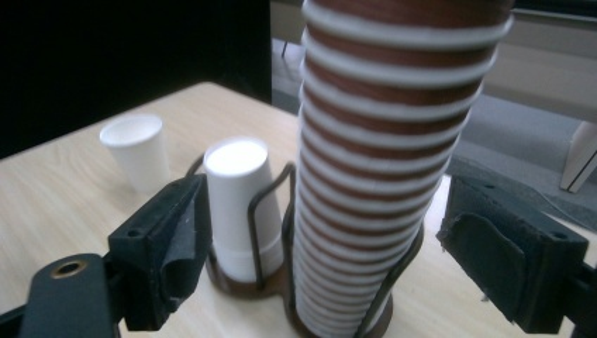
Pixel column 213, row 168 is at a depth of 25.2 cm.
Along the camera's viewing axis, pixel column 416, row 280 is 33.2 cm out.
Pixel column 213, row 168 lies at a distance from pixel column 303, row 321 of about 15.3 cm.
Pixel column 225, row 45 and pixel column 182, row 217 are 137.9 cm apart.
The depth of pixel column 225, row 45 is 131.4 cm.
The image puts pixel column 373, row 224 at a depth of 16.4 cm.
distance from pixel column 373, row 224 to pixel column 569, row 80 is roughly 141.7 cm
